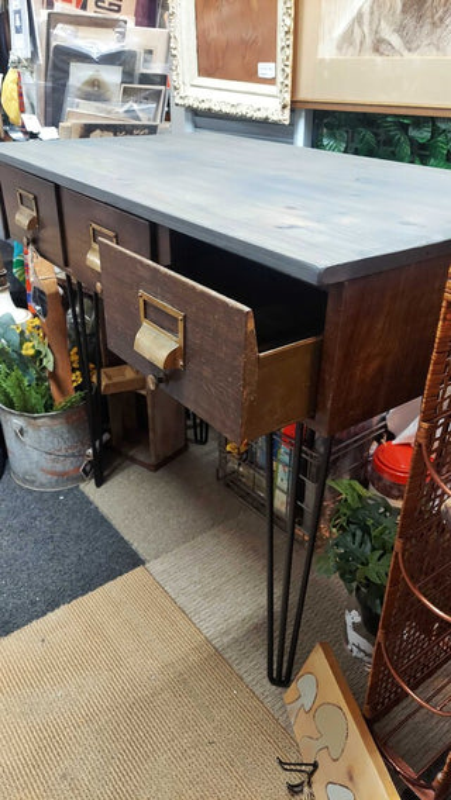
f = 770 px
From the camera, how far is the spot at (293, 264)? In centimeters, please.
79
nearer the camera? the small black pot or the open drawer seen at (216, 341)
open drawer
How far does the brass label holder seen at (159, 337) lie from the point of view of this shot? In centimeters, please.
92
Depth of the black hairpin leg seen at (291, 642) from the viewer? In centimeters, please.
122
How much further from the lens than the spot at (395, 476) is the spot at (241, 497)? In centimeters, please.
23
what depth is the potted plant seen at (361, 545) at
In centimeters, please.
117
camera to the spot at (58, 27) distance pls
In centimeters, please.
165
